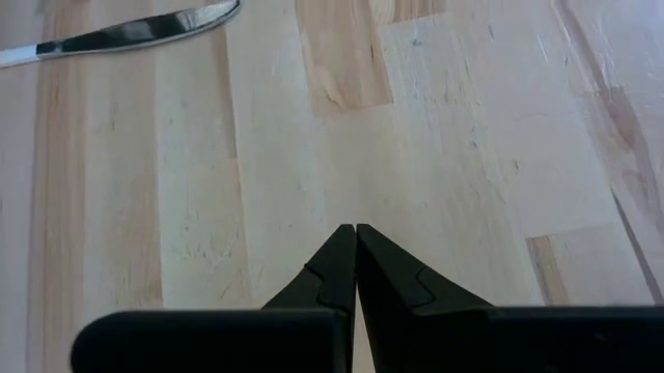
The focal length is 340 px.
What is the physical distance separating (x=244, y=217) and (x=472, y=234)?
0.366ft

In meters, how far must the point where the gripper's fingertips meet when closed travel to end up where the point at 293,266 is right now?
0.065

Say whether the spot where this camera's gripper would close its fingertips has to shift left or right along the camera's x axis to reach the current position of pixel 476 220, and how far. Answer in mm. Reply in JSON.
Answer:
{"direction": "right", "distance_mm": 59}

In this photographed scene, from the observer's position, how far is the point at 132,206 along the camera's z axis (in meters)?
0.182

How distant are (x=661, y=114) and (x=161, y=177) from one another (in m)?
0.253

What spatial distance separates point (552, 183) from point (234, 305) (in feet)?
0.531

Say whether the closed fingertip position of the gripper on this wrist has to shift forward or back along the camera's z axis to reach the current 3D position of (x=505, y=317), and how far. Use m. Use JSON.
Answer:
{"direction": "back", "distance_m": 0.073}

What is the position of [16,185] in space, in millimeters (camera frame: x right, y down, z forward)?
(-182, 0, 193)

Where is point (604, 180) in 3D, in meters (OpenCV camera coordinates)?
(0.128, -0.002, 0.155)

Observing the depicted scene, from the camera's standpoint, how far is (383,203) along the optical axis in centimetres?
16.6

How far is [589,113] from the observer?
0.164m

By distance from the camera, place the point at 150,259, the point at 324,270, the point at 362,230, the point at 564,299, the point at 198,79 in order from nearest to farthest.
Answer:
the point at 324,270, the point at 362,230, the point at 564,299, the point at 150,259, the point at 198,79

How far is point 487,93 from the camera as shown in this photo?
0.172 meters

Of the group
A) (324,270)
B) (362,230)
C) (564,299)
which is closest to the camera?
(324,270)

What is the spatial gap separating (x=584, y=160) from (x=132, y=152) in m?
0.235

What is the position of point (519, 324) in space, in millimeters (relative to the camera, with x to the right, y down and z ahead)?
(20, 14, 35)

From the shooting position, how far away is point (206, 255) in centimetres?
17.0

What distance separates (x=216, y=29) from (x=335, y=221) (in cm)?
13.8

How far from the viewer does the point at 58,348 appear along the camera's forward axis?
0.168 metres

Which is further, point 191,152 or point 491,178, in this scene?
point 191,152

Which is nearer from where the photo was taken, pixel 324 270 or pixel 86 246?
pixel 324 270

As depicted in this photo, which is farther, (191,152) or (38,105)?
(38,105)

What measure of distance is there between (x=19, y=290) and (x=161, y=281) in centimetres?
8.1

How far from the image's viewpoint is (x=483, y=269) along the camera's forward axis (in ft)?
0.501

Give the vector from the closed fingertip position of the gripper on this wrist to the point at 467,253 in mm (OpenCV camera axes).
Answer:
(53, 13, 46)

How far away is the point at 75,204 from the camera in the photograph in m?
0.186

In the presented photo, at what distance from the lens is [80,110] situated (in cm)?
20.1
